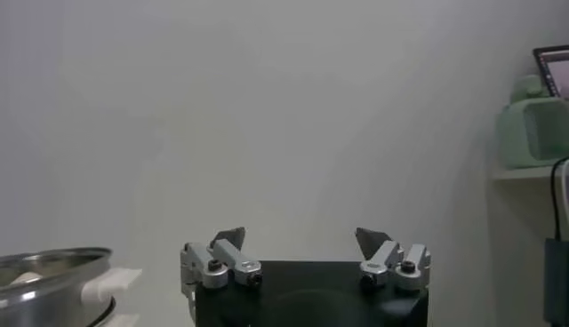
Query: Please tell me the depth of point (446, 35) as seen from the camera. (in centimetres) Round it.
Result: 62
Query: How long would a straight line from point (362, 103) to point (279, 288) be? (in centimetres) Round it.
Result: 53
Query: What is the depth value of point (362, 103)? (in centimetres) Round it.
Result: 62
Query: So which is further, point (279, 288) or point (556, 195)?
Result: point (556, 195)
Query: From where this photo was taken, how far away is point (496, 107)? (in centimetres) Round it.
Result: 60
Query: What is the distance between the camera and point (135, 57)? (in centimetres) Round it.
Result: 65
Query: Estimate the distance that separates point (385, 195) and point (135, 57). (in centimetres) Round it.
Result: 63
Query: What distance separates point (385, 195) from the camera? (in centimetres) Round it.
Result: 60
